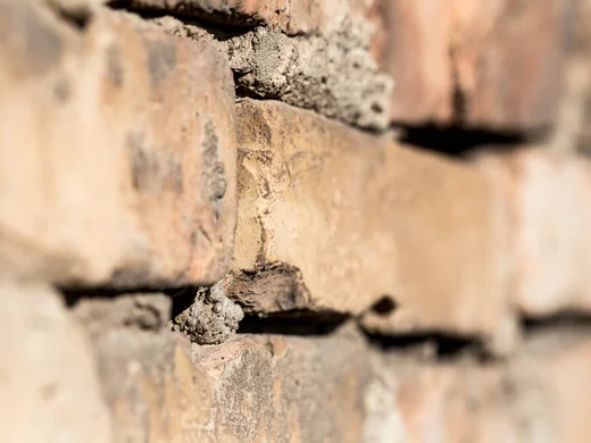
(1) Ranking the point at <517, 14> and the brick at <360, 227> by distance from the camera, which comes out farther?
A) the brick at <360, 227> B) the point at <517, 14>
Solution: B
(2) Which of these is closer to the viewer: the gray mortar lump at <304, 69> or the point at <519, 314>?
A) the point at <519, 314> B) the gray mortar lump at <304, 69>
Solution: B
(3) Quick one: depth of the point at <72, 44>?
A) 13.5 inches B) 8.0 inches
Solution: A
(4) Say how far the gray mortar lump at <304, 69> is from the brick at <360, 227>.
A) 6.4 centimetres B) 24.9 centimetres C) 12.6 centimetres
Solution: A
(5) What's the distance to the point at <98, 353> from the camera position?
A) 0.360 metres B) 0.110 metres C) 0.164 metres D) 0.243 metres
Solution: A
